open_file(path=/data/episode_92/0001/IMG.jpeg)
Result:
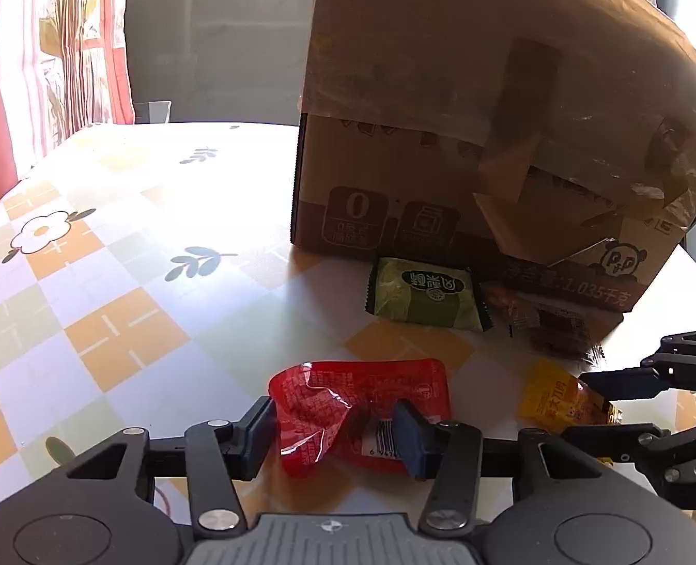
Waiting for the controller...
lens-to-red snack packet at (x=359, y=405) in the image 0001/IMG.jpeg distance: 0.153 meters
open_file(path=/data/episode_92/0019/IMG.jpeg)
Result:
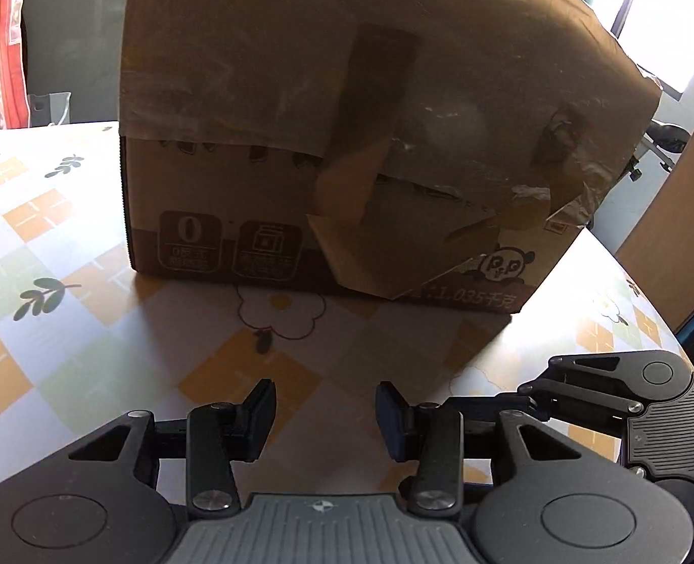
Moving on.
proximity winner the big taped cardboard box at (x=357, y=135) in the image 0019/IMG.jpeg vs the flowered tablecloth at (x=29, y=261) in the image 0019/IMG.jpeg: The big taped cardboard box
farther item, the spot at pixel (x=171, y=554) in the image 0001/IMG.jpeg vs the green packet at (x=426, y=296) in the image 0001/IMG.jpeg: The green packet at (x=426, y=296) in the image 0001/IMG.jpeg
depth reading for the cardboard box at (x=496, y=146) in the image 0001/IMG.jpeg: 0.191 meters
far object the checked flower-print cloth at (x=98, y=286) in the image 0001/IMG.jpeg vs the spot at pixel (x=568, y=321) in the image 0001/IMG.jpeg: The spot at pixel (x=568, y=321) in the image 0001/IMG.jpeg
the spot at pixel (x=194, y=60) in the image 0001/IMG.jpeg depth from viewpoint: 1.136 meters
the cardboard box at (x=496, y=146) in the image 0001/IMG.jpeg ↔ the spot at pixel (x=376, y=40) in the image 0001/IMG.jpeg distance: 0.084 meters
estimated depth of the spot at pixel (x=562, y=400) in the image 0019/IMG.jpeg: 0.159 meters
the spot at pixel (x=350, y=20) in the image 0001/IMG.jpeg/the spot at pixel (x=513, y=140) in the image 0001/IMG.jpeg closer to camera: The spot at pixel (x=350, y=20) in the image 0001/IMG.jpeg
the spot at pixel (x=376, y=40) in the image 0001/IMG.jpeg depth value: 0.165 meters
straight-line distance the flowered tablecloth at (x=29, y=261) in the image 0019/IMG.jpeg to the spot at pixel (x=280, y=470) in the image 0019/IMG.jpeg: 0.212 meters
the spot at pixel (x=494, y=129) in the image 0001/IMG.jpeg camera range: 0.186 meters
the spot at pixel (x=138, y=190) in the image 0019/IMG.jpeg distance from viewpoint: 0.169 meters
